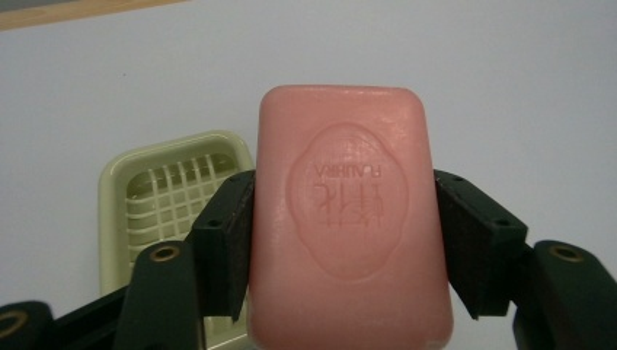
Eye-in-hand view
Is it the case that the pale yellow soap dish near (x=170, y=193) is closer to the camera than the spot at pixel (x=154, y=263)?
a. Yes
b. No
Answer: b. No
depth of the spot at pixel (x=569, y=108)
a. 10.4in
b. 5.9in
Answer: a. 10.4in
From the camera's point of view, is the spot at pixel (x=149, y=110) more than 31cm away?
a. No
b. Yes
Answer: a. No
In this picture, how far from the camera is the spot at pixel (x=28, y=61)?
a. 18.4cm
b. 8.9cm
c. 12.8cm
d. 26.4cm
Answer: d. 26.4cm
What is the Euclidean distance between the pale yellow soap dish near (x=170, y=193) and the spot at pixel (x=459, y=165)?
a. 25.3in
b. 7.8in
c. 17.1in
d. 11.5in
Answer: b. 7.8in
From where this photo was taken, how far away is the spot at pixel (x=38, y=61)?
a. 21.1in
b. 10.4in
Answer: b. 10.4in
